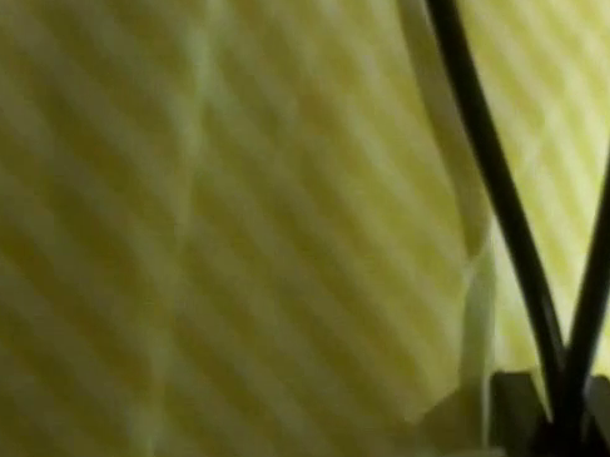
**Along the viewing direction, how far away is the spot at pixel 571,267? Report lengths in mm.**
191 mm.

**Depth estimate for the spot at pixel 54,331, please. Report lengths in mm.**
136 mm.

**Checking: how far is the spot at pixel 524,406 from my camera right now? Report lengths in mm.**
147 mm.

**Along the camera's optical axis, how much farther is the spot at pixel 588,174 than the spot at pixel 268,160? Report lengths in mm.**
39 mm.

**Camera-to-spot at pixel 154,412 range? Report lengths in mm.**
143 mm.

